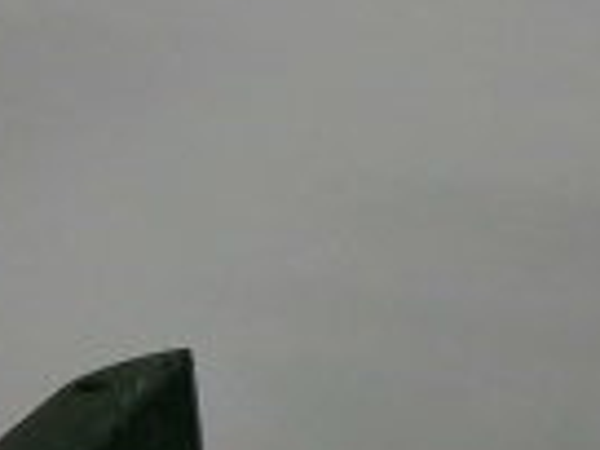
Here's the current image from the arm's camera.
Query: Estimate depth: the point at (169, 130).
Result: 19.9 centimeters, roughly.
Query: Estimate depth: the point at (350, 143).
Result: 18.7 centimeters, roughly.
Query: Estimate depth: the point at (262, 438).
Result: 14.6 centimeters, roughly.
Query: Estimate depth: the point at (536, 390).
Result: 14.2 centimeters, roughly.
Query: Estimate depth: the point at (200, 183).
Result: 18.7 centimeters, roughly.
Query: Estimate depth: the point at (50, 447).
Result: 7.5 centimeters, roughly.
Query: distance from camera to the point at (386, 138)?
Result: The camera is 18.7 centimeters from the point at (386, 138).
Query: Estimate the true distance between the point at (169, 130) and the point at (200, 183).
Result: I'd say 1.7 centimeters.
